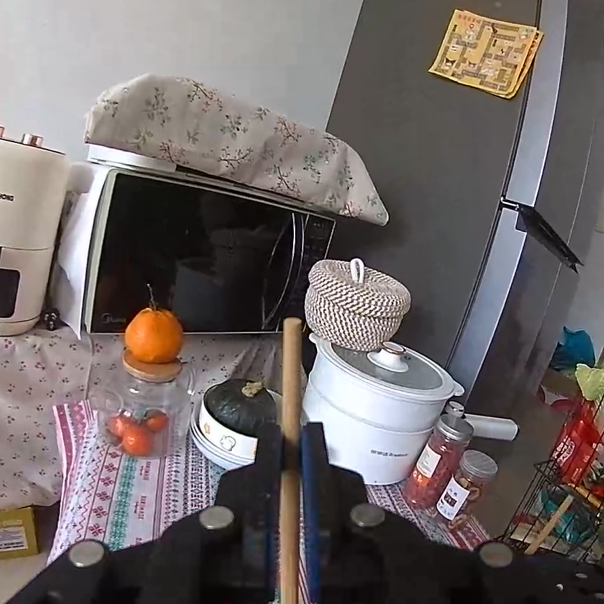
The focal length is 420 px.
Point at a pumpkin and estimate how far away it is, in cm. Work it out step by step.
Pixel: (238, 403)
Edge pixels: (220, 423), (264, 387)
Size in pixels = √((264 - 220)² + (423 - 387)²) = 57 px
Real size ≈ 8.1 cm
Depth = focal length × real size / size in pixels = 420 × 8.1 / 57 = 59.7 cm
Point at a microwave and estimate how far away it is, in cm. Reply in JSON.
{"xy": [223, 252], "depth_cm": 67.4}
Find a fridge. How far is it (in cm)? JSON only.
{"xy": [487, 185], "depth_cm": 73.3}
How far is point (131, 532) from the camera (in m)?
0.399
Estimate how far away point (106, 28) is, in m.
0.628
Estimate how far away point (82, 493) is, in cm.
42.6
